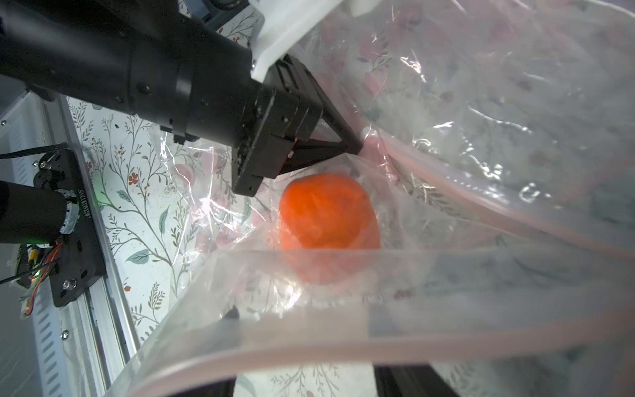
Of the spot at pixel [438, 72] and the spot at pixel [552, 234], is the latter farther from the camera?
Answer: no
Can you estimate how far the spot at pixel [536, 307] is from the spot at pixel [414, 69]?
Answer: approximately 19.3 centimeters
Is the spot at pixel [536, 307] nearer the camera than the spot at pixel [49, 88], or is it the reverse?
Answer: the spot at pixel [49, 88]
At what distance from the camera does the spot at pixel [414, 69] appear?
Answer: approximately 20.5 centimeters
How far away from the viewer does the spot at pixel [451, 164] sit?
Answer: approximately 17.7 centimeters
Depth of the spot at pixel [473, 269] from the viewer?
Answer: approximately 15.9 centimeters
